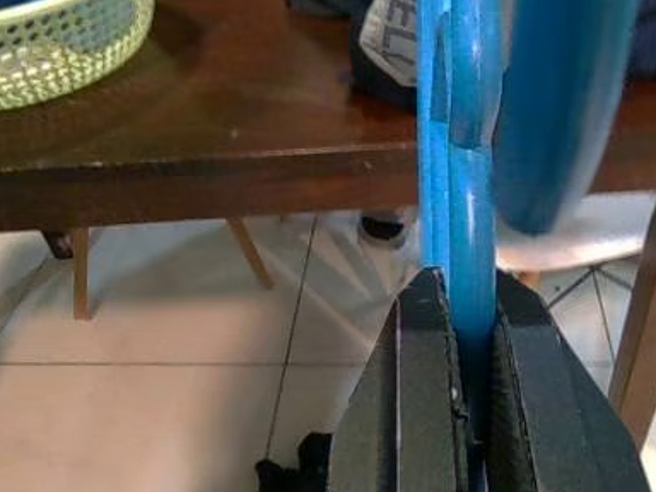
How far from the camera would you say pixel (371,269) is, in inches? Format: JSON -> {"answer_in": 50.1}
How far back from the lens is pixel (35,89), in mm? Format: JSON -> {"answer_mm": 552}
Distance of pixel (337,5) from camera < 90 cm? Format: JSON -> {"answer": true}
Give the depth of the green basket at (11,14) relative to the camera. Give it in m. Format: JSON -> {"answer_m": 0.484}
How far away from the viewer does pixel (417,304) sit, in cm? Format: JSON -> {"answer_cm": 9.0}
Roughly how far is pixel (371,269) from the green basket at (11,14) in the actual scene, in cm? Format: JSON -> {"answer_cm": 86.5}
